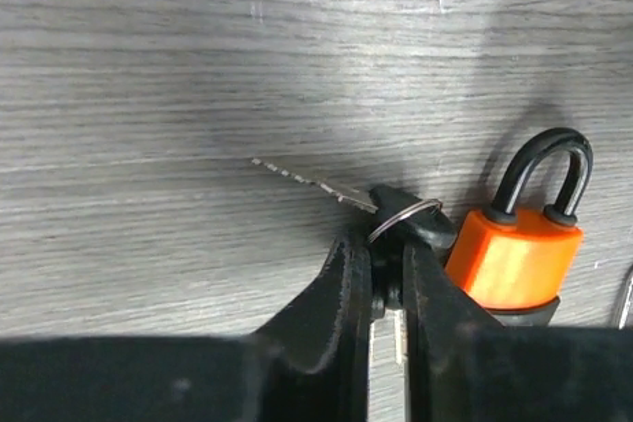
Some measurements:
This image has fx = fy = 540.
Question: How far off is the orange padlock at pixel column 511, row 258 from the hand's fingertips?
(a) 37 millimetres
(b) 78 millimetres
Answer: a

